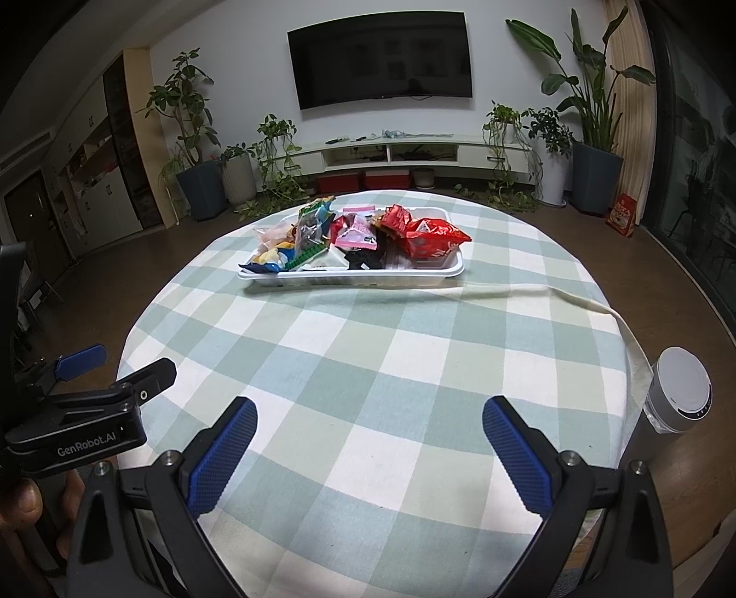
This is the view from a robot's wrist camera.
Operator: how far away is the fold ridge located at (528, 289) from the camera in this shot
No need to be exact. Tell me briefly.
Robot: The fold ridge located at (528, 289) appears at a camera distance of 0.3 meters.
Operator: how far away is the red bag located at (435, 237) from the camera in this shot
No need to be exact. Tell me briefly.
Robot: The red bag located at (435, 237) appears at a camera distance of 0.3 meters.
Operator: how far away is point (488, 184) from the camera in this shot
No need to be exact. Tell me briefly.
Robot: Point (488, 184) appears at a camera distance of 1.9 meters.
